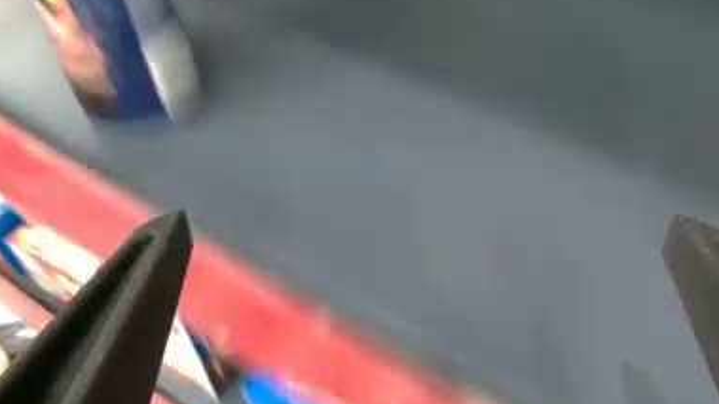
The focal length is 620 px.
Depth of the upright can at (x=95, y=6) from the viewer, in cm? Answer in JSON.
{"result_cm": 29.1}
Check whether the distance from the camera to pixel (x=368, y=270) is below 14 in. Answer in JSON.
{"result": true}
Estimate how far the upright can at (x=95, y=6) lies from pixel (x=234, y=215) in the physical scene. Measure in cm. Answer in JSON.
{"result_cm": 11.1}
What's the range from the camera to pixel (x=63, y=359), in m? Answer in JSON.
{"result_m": 0.089}
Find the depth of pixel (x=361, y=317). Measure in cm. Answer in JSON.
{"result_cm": 26.1}
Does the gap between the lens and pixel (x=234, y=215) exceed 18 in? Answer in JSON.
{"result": false}
